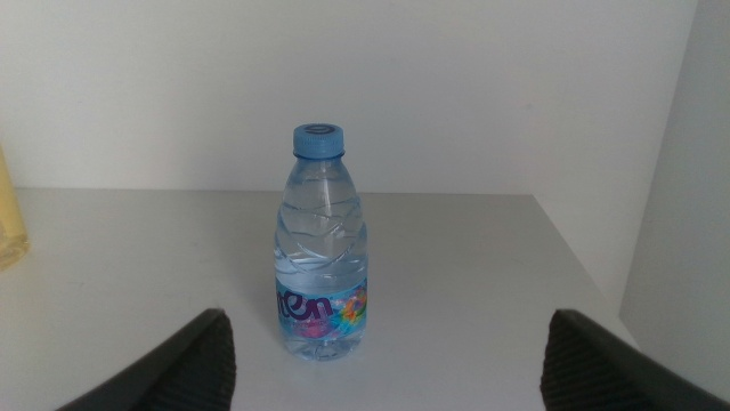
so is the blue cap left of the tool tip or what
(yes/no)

yes

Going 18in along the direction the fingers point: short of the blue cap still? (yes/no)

no

